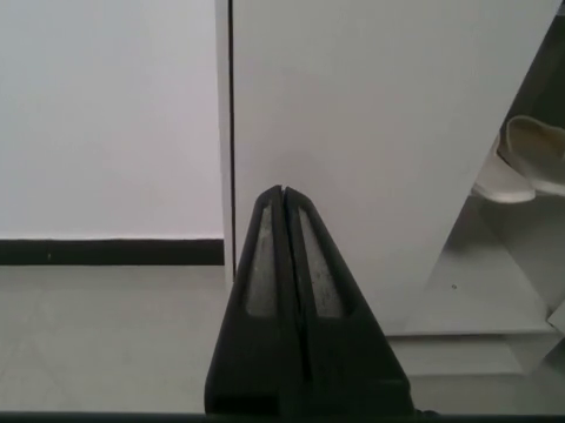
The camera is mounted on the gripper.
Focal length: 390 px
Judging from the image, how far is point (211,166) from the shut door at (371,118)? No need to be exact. 392 millimetres.
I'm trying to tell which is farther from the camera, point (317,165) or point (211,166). Point (211,166).
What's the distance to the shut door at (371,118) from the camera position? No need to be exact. 346 millimetres.
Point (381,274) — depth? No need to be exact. 486 millimetres.
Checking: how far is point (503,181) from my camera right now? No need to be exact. 495 millimetres.
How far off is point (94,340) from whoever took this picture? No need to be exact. 675 millimetres.
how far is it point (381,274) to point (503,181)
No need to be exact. 187 millimetres.
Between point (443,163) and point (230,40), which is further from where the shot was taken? Point (443,163).
